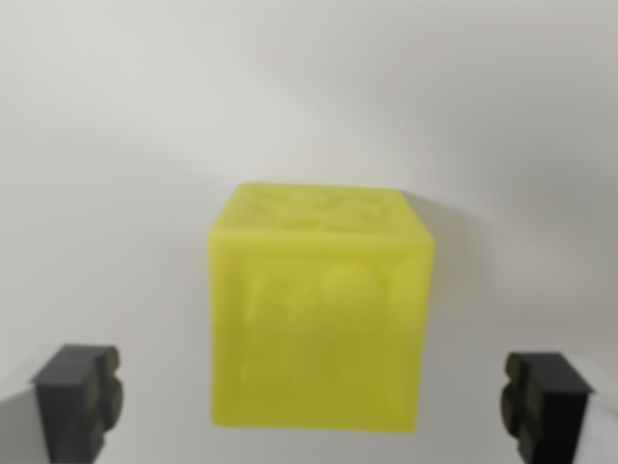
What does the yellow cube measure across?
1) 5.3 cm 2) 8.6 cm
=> 1)
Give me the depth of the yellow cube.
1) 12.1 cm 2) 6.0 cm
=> 1)
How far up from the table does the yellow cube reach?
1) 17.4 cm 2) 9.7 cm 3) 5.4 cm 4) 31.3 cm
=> 3)
